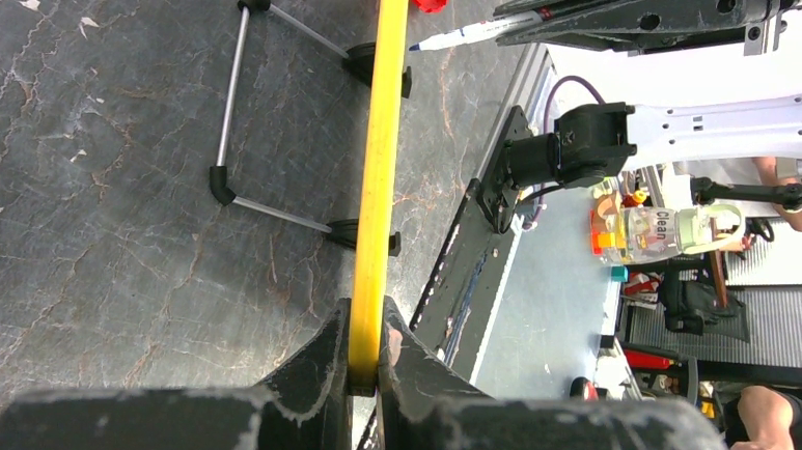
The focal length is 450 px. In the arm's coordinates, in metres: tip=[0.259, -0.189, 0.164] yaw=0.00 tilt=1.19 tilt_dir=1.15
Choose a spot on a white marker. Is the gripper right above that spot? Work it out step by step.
White marker: at (486, 30)
Spot straight below the gripper: (170, 308)
Gap right in the picture ≈ 0.120 m
Gap up in the picture ≈ 0.164 m
Picture right, in the arm's axes = (cos(yaw), sin(yaw)) = (cos(0.00), sin(0.00)) = (1.000, 0.000)
Picture up, in the arm's axes = (-sin(yaw), cos(yaw)) = (0.000, 1.000)
Move = gap right × picture right + gap up × picture up = 0.120 × (1.000, 0.000) + 0.164 × (0.000, 1.000) = (0.120, 0.164) m
Target = tip + move = (0.259, -0.189) + (0.120, 0.164) = (0.379, -0.025) m
Distance to move = √(0.120² + 0.164²) = 0.203 m
Lined up (within 0.02 m)? 0.203 ≥ 0.02, so no
